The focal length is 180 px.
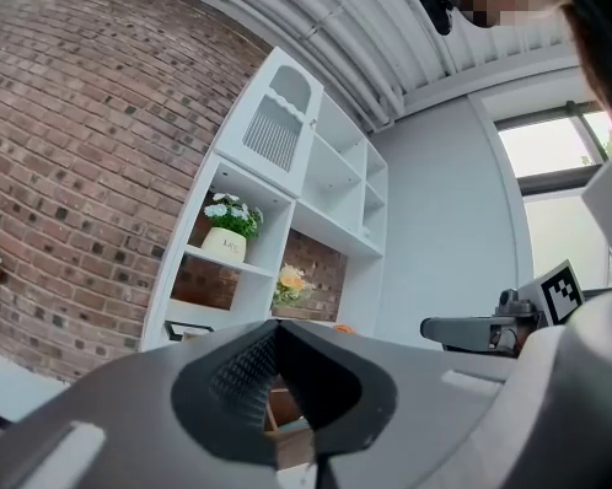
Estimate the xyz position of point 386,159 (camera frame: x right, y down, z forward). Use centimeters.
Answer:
(78.5, -79.9, 162.8)

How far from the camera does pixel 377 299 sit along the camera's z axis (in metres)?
0.99

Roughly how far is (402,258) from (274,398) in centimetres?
131.8

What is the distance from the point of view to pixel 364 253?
107.9cm

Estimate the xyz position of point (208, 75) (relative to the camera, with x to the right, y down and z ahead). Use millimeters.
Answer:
(-460, -846, 631)

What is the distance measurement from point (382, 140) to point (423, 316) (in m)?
1.64

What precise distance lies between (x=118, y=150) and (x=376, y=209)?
4.387 feet

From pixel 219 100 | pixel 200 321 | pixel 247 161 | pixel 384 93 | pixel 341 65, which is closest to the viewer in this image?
pixel 247 161

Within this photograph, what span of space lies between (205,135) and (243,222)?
0.50m

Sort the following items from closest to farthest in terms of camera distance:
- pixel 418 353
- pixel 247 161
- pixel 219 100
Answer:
1. pixel 418 353
2. pixel 247 161
3. pixel 219 100

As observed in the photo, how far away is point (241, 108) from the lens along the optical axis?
1.450 ft

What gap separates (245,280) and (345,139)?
3.212 ft

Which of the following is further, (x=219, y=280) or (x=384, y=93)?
(x=384, y=93)

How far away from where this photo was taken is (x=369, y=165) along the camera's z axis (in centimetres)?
120.5

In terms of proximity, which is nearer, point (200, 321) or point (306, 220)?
point (200, 321)

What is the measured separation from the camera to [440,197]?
1.21 metres

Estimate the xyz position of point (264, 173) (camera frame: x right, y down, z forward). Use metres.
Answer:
(-0.115, -0.203, 0.497)

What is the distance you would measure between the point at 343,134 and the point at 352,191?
36.7cm

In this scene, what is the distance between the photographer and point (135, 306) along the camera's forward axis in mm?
477

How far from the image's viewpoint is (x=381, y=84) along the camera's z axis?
1101 mm

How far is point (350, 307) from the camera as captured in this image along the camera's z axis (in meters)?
1.08

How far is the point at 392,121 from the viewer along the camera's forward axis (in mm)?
1466

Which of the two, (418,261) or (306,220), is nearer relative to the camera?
(306,220)
